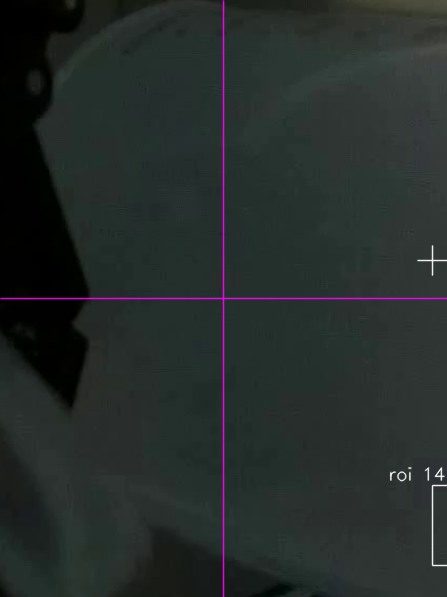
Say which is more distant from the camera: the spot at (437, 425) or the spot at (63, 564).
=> the spot at (437, 425)
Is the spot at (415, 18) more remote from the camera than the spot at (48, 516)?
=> yes
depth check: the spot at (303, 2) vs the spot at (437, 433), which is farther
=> the spot at (303, 2)
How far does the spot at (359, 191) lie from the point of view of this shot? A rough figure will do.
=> about 10 in
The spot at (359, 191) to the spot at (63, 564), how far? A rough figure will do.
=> about 6 in
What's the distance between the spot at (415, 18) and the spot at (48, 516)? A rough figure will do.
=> about 8 in
